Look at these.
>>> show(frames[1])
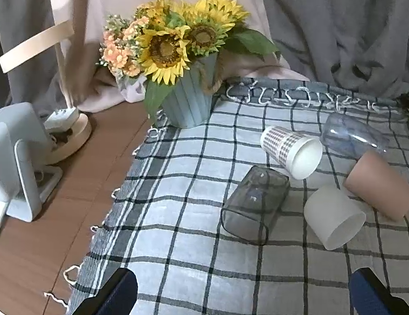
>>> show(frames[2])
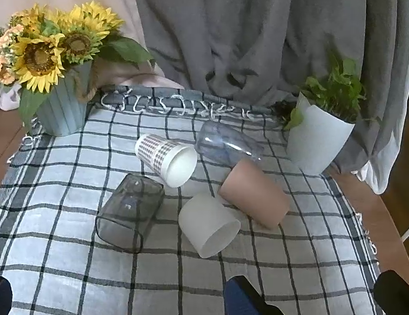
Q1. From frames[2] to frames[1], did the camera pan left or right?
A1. Left

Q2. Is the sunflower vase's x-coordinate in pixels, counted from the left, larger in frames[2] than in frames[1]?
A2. No

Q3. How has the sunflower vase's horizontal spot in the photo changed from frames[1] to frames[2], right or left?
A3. Left

